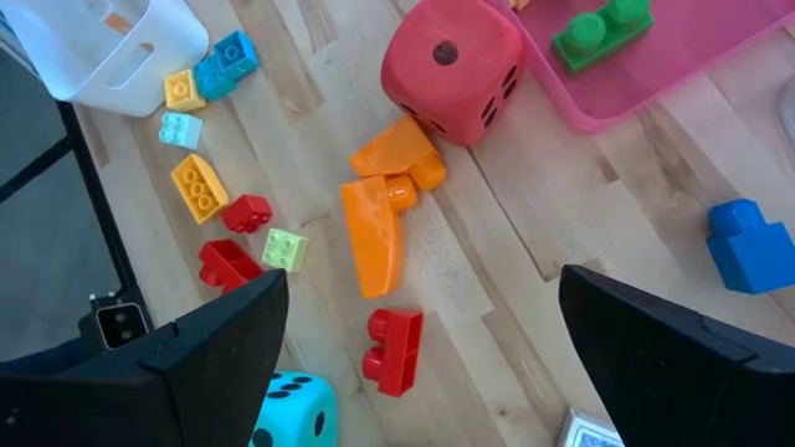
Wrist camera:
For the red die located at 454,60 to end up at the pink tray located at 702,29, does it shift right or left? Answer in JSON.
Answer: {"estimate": "right"}
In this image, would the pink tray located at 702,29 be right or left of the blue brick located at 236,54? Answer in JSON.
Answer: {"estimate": "right"}
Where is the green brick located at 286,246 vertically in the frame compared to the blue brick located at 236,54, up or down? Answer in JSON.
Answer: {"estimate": "down"}
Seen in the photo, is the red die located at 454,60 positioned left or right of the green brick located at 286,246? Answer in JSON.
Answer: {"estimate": "right"}
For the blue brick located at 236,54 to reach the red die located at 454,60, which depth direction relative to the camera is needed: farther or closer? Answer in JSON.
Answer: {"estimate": "closer"}
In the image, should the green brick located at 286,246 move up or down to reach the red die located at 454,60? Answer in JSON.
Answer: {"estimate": "up"}
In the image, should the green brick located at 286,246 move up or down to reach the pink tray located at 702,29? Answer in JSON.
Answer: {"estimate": "up"}
